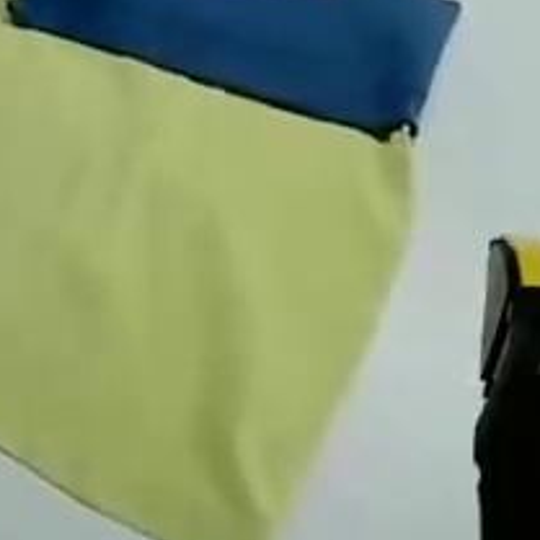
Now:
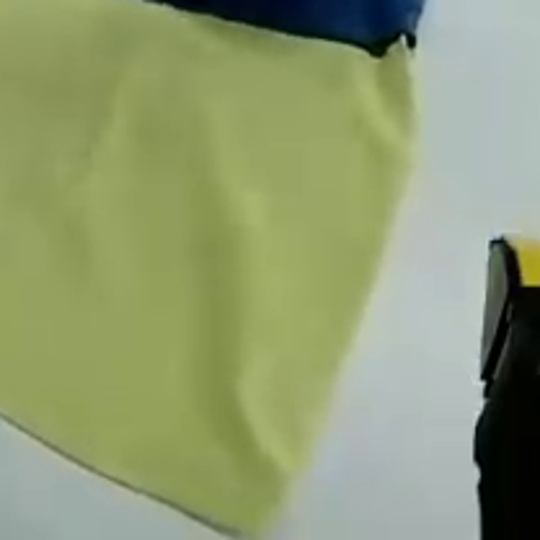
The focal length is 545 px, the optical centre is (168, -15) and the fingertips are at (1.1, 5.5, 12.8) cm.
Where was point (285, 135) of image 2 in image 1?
[288, 212]
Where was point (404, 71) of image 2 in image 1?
[405, 159]
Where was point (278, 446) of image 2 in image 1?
[269, 497]
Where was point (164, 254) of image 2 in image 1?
[166, 311]
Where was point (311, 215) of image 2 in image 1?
[308, 289]
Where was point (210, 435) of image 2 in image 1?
[206, 480]
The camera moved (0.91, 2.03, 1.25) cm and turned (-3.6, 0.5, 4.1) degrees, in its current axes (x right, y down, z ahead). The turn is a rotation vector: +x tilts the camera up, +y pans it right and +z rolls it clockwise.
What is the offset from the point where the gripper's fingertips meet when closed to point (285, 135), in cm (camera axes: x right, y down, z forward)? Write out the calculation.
Match in image 1: (288, 212)
Lens distortion: too large to triangulate
Depth ≈ 23.5 cm
Right of the camera ≈ 5.3 cm
Down from the camera ≈ 6.8 cm
Offset = (right, down, depth) - fingertips = (5.3, 6.8, 23.5) - (1.1, 5.5, 12.8) = (4.2, 1.3, 10.7) cm
Between the fingers? no
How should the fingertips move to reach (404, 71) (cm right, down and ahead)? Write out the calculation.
Match in image 1: (405, 159)
Lens distortion: too large to triangulate
Depth ≈ 25.5 cm
Right of the camera ≈ 11.9 cm
Down from the camera ≈ 4.3 cm
Offset = (right, down, depth) - fingertips = (11.9, 4.3, 25.5) - (1.1, 5.5, 12.8) = (10.8, -1.2, 12.7) cm
Between the fingers? no
